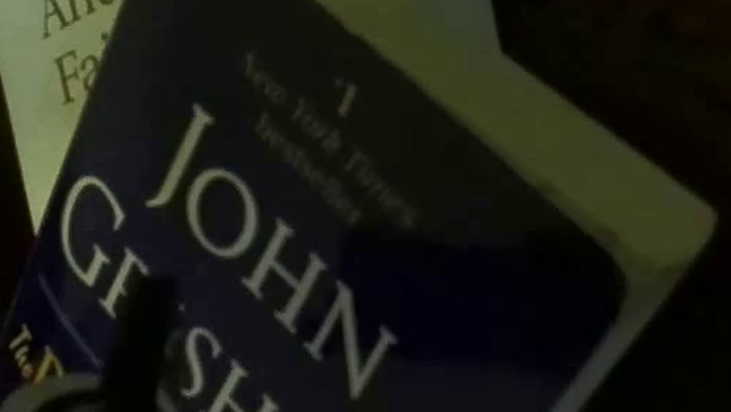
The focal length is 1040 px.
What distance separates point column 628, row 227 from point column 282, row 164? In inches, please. 2.3 in
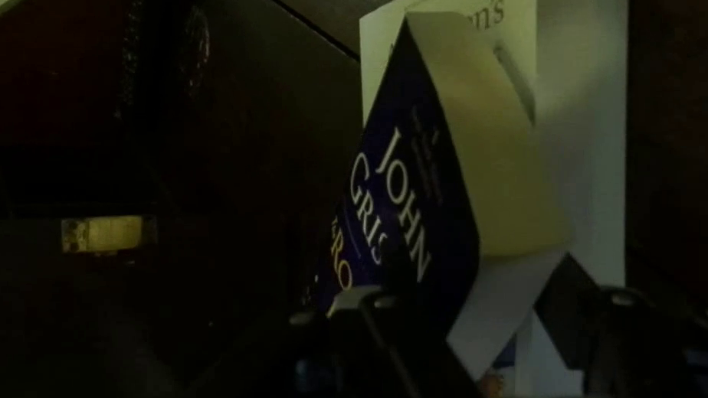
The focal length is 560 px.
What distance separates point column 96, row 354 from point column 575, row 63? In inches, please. 10.9 in
